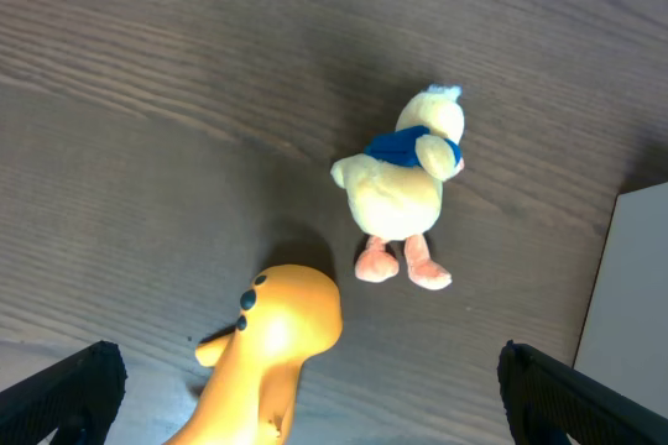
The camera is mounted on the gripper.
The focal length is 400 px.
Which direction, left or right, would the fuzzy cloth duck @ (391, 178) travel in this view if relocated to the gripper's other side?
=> left
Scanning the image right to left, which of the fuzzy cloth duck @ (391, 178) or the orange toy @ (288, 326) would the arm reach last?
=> the orange toy
